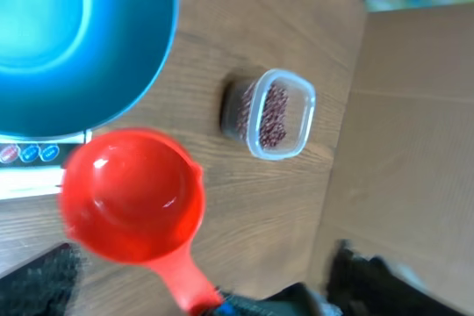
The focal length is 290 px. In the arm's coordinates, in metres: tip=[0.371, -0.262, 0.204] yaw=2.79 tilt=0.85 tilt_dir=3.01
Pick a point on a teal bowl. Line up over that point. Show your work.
Teal bowl: pixel (44, 66)
Spot straight below the gripper: (101, 198)
Offset right in the picture: about 0.016 m (as if seen from straight overhead; perspective puts the point's pixel left of the landing spot)
Offset up in the picture: about 0.063 m
Picture right, in the arm's axes = (cos(yaw), sin(yaw)) = (cos(2.79), sin(2.79)) = (-0.939, 0.344)
Picture up, in the arm's axes = (-sin(yaw), cos(yaw)) = (-0.344, -0.939)
Move = offset right * picture right + offset up * picture up = 0.016 * (-0.939, 0.344) + 0.063 * (-0.344, -0.939) = (-0.037, -0.054) m
New position = tip + move = (0.371, -0.262) + (-0.037, -0.054) = (0.334, -0.316) m
Distance to move = sqrt((-0.037)^2 + (-0.054)^2) = 0.065 m
Lined up before moving (within 0.02 m)? 0.065 >= 0.02, so no
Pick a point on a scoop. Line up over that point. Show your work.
Scoop: pixel (132, 197)
Spot straight below the gripper: (101, 198)
Offset right in the picture: about 0.012 m
Offset up in the picture: about -0.002 m
Picture right, in the arm's axes = (cos(yaw), sin(yaw)) = (cos(2.79), sin(2.79)) = (-0.939, 0.344)
Picture up, in the arm's axes = (-sin(yaw), cos(yaw)) = (-0.344, -0.939)
Move = offset right * picture right + offset up * picture up = 0.012 * (-0.939, 0.344) + (-0.002) * (-0.344, -0.939) = (-0.011, 0.006) m
New position = tip + move = (0.371, -0.262) + (-0.011, 0.006) = (0.360, -0.256) m
Distance to move = sqrt((-0.011)^2 + 0.006^2) = 0.013 m
Lined up before moving (within 0.02 m)? 0.013 < 0.02, so yes
